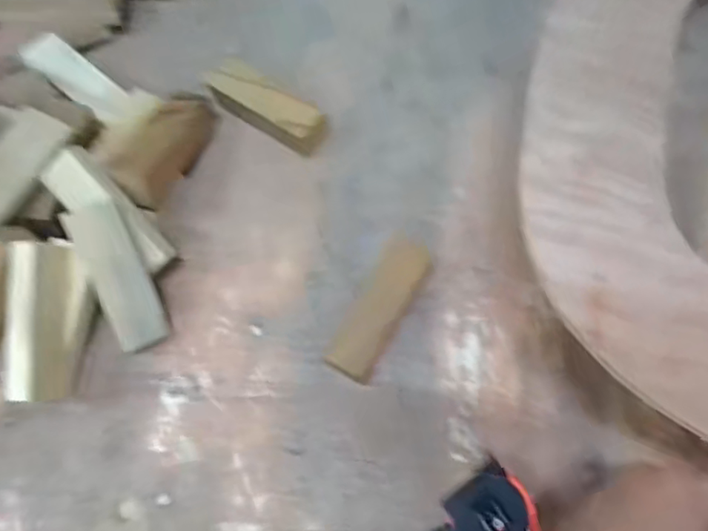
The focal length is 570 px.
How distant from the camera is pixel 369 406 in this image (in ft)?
1.622

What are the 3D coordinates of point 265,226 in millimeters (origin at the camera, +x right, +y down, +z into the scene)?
(-85, -38, 563)

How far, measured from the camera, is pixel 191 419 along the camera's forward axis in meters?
0.509

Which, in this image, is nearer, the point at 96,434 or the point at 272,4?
the point at 96,434

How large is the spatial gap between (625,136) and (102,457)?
490 millimetres

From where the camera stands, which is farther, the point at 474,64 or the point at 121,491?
the point at 474,64

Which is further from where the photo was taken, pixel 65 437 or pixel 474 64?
pixel 474 64

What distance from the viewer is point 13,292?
1.555 feet

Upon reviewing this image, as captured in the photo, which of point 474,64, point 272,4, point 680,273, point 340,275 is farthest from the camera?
point 272,4

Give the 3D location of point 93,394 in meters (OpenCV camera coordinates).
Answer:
(-0.229, 0.113, 0.520)

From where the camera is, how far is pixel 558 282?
0.376 m

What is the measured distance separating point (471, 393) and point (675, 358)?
180 millimetres

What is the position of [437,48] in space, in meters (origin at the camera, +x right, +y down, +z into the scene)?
(0.095, -0.245, 0.643)

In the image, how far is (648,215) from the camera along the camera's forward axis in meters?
0.385

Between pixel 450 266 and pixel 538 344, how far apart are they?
106 mm

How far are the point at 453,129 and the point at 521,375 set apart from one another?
0.262 meters

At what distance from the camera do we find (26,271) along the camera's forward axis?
0.478m

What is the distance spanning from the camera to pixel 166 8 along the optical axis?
27.44 inches

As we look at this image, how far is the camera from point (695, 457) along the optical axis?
43.2 centimetres

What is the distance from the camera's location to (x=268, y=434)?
1.628 feet

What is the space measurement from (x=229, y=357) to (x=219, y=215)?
0.141 metres

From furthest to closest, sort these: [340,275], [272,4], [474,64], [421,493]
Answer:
[272,4] → [474,64] → [340,275] → [421,493]

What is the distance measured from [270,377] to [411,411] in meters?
0.128
